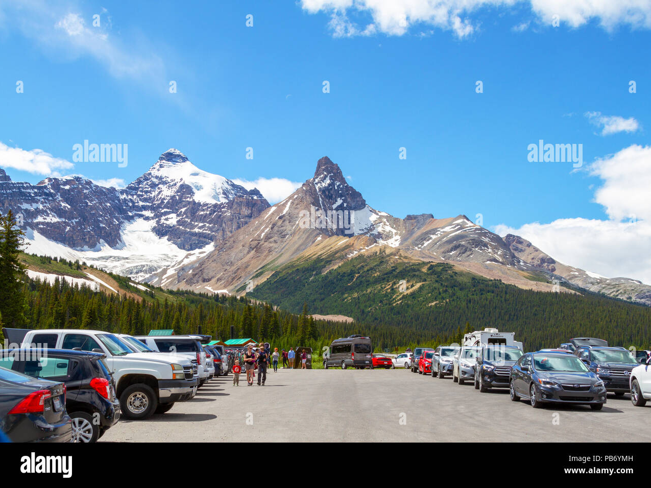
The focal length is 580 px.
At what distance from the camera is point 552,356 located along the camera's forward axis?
19.1m

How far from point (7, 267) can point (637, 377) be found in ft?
195

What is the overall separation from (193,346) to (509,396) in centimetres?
1289

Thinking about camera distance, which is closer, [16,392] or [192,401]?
[16,392]

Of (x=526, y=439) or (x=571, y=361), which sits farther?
(x=571, y=361)

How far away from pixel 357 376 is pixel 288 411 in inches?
994

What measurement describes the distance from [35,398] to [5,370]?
3.63ft

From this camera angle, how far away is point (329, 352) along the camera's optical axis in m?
65.6

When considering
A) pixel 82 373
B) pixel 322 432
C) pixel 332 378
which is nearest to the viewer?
pixel 82 373

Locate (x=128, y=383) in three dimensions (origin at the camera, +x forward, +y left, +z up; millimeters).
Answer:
(15113, 5158, -3653)

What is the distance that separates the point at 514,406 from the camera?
61.7 feet

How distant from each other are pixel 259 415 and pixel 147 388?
3081 millimetres

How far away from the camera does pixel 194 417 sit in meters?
15.6

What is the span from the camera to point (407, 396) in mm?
22695

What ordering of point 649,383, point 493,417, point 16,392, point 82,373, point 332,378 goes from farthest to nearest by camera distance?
point 332,378 → point 649,383 → point 493,417 → point 82,373 → point 16,392

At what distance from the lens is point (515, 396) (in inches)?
797

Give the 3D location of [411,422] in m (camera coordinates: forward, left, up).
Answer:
(14.31, -2.14, -4.44)

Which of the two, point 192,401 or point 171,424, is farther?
point 192,401

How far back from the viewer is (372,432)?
40.6 feet

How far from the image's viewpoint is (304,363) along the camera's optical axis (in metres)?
60.7

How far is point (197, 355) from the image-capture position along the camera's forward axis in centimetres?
2081

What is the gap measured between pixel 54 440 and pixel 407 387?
23.2 metres

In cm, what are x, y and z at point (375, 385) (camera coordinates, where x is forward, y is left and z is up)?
(3093, -266, -759)
